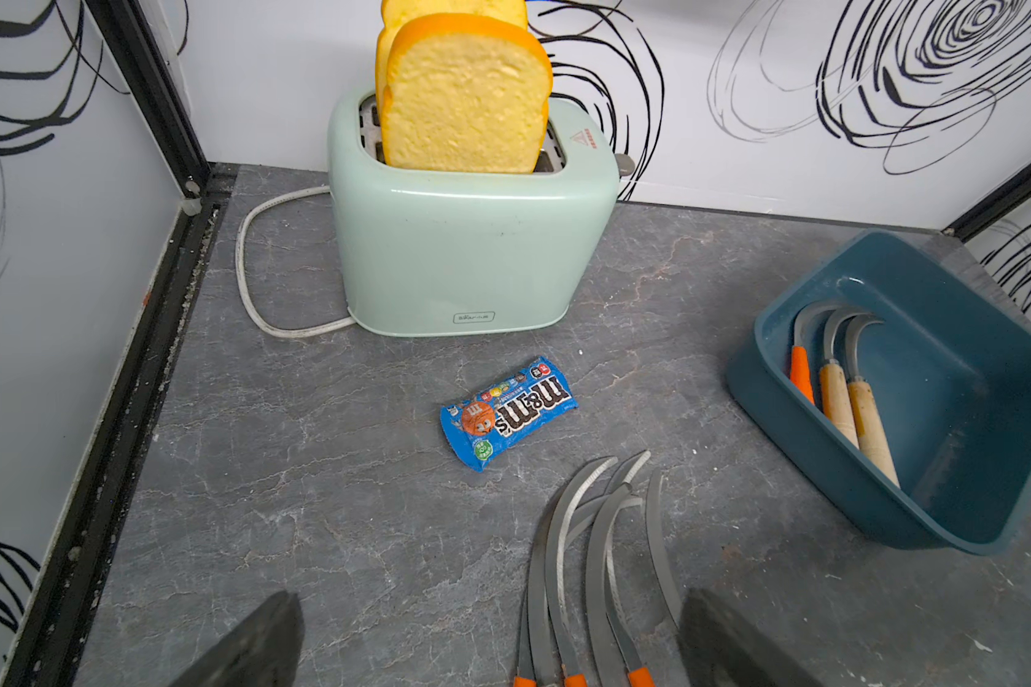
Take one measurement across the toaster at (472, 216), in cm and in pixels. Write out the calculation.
True span: about 20.8 cm
Edges: (333, 208), (605, 225)
Span in pixels = sqrt((605 - 333)^2 + (225 - 208)^2) = 273 px
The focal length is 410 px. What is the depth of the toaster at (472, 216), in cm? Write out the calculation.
Depth = focal length * true span / span in pixels = 410 * 20.8 / 273 = 31.2 cm
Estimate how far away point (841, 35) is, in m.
0.47
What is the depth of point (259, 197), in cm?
46.0
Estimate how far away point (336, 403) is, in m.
0.36
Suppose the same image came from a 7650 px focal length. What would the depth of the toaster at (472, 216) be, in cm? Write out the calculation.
Depth = focal length * true span / span in pixels = 7650 * 20.8 / 273 = 582.9 cm
